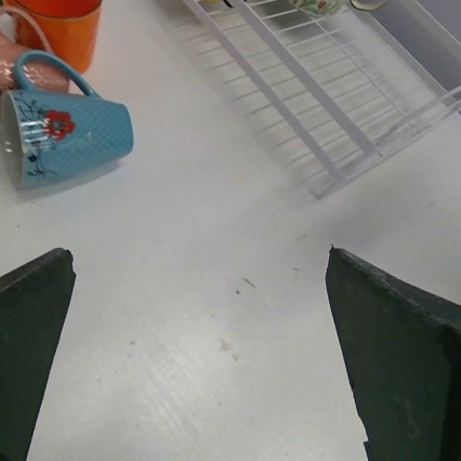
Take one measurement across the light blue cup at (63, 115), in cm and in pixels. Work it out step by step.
True size ≈ 11.6 cm
Edges: (51, 54), (75, 175)
Size in pixels = √((75 − 51)² + (175 − 54)²) = 123 px
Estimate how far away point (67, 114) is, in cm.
35.3
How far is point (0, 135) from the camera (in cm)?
41.1
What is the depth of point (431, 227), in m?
0.524
